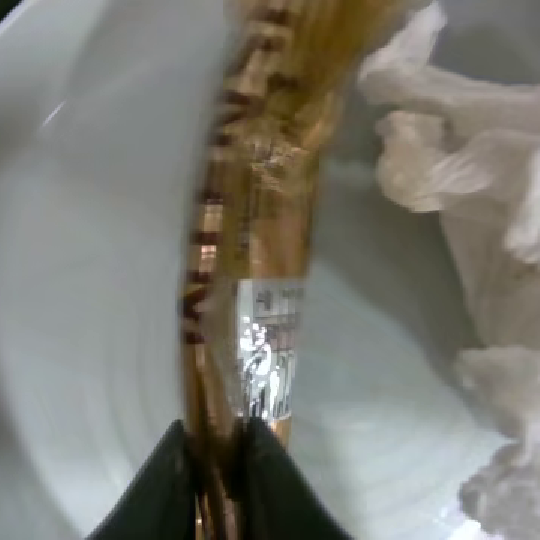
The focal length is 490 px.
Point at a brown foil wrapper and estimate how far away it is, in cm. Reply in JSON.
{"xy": [308, 36], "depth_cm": 10.0}
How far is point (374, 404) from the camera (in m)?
0.117
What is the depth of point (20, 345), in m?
0.112
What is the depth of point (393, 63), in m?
0.100
